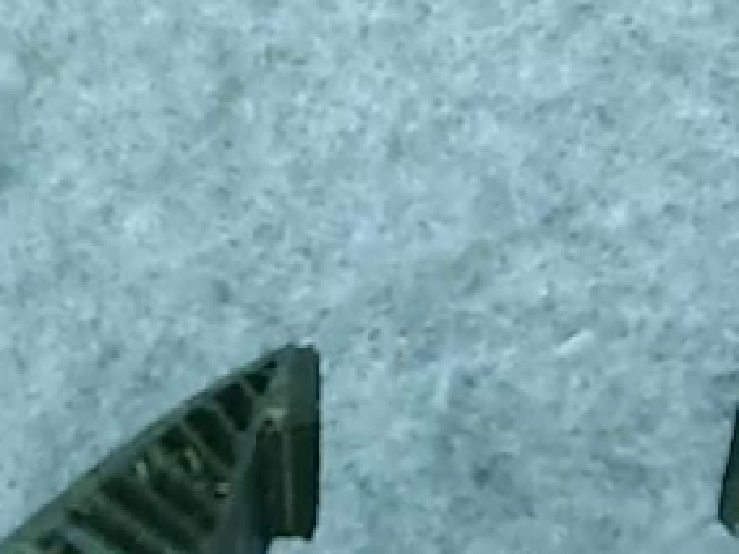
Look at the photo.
Input: What distance is point [108, 367] from the camera at? Report lengths in cm.
Output: The camera is separated from point [108, 367] by 14.2 centimetres.
Input: Need depth of point [301, 160] from the camera. Report lengths in cm.
Output: Along the camera's viewing axis, point [301, 160] is 13.6 centimetres out.
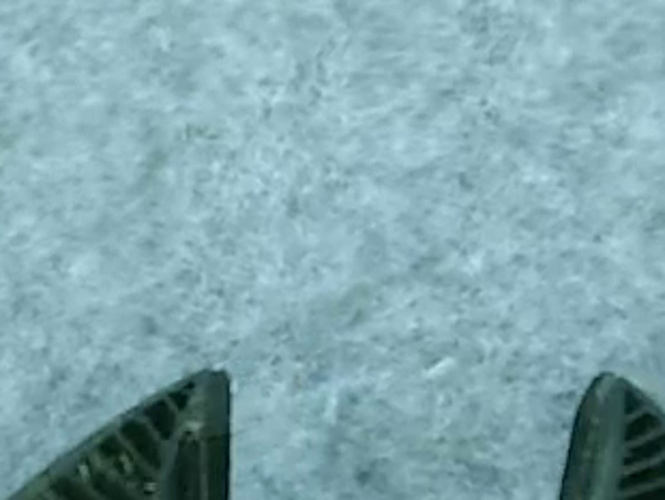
Input: What distance is point [623, 277] from the camera at? Report lengths in cm.
Output: The camera is separated from point [623, 277] by 12.6 centimetres.
Input: Need depth of point [359, 86] from the camera. Report lengths in cm.
Output: Along the camera's viewing axis, point [359, 86] is 13.3 centimetres out.
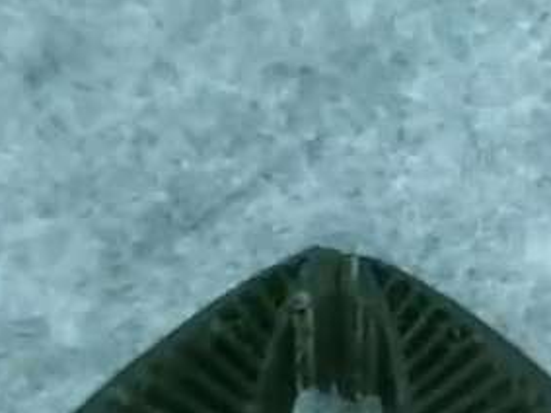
Input: What distance is point [197, 53] from the camera at? Report lengths in cm.
Output: The camera is separated from point [197, 53] by 10.8 centimetres.
Input: Need depth of point [363, 110] from the camera. Report lengths in cm.
Output: Along the camera's viewing axis, point [363, 110] is 10.9 centimetres out.
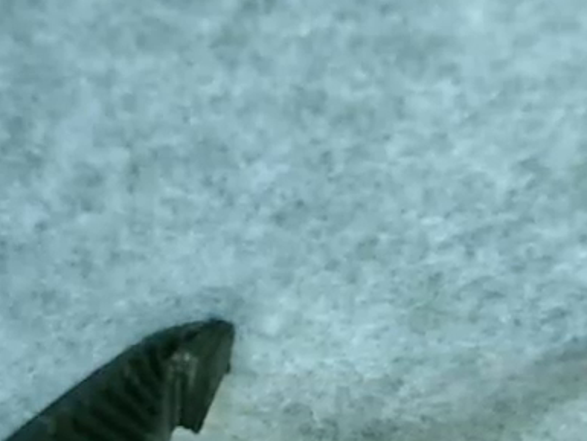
Input: What distance is point [563, 371] from the camera at? Report lengths in cm.
Output: The camera is separated from point [563, 371] by 12.1 centimetres.
Input: Need depth of point [363, 383] from the camera. Report lengths in cm.
Output: Along the camera's viewing axis, point [363, 383] is 11.9 centimetres out.
